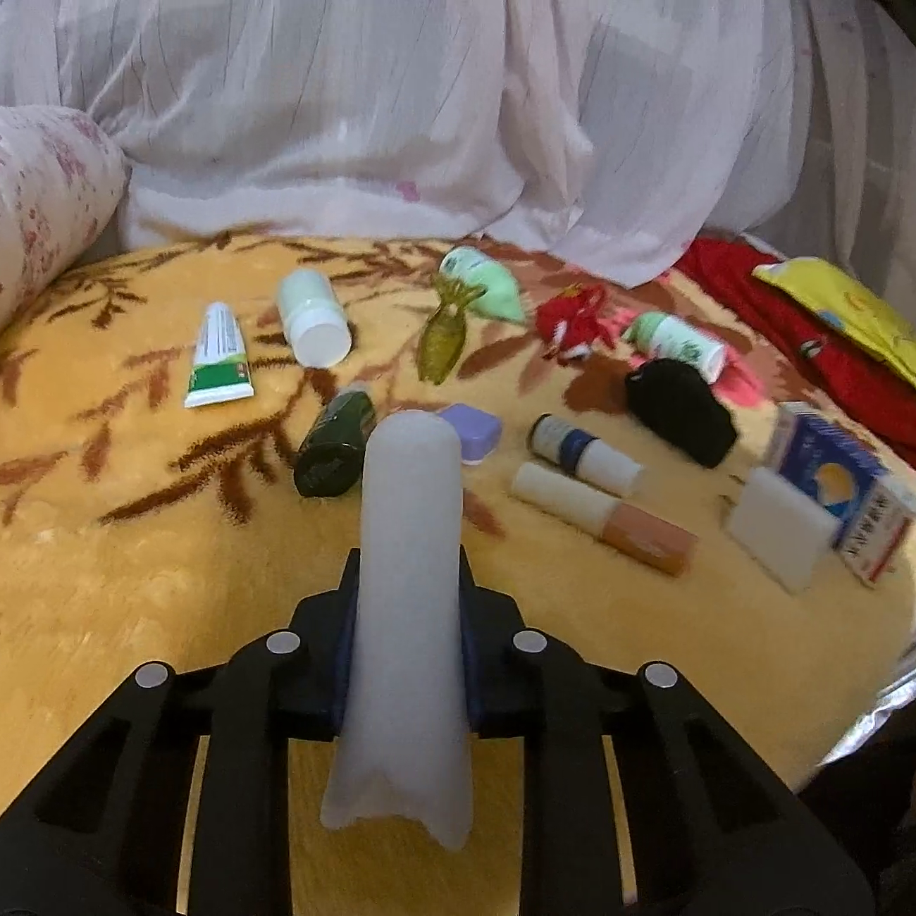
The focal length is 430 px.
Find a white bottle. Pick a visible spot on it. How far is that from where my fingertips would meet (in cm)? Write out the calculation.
Where the fingertips would meet: at (407, 569), depth ≈ 13.1 cm
White bottle: at (313, 319), depth ≈ 24.4 cm
Forward = object depth − fingertip depth = 24.4 − 13.1 = 11.3 cm
Right of the fingertips ≈ -5.6 cm
Down from the fingertips ≈ -11.6 cm
Straight-line distance = √(forward² + right² + down²) = √(11.3² + (-5.6)² + (-11.6)²) = 17.1 cm
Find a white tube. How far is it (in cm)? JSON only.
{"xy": [403, 758], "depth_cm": 6.7}
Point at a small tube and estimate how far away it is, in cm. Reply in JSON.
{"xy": [630, 529], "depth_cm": 14.9}
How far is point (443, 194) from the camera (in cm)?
48.1
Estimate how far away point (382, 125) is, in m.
0.417
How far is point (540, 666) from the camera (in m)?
0.070
